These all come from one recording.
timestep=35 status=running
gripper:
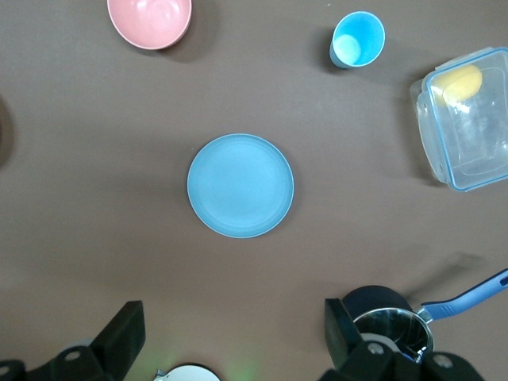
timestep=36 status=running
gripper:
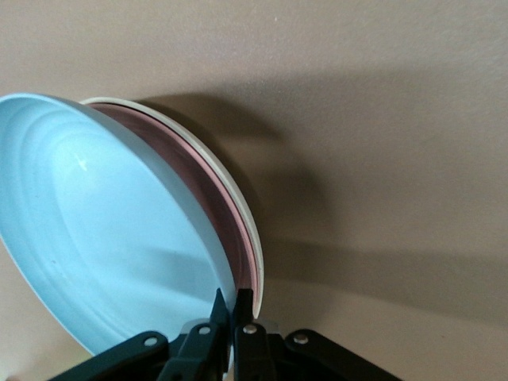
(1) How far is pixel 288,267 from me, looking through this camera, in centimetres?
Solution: 20.2 cm
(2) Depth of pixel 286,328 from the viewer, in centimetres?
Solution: 21.9 cm
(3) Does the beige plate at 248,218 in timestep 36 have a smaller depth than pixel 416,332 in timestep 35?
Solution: Yep
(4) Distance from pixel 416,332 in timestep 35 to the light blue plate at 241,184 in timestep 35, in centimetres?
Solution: 43.9 cm
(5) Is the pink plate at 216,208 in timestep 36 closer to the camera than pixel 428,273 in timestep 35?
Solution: Yep
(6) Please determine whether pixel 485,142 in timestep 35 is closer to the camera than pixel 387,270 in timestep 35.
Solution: Yep
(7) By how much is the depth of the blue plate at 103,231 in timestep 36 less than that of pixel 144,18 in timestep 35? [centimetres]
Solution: 33.3 cm
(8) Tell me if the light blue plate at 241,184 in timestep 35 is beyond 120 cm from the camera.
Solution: Nope
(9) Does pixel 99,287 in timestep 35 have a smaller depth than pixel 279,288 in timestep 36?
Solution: Nope
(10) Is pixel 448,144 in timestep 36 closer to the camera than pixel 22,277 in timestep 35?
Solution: Yep
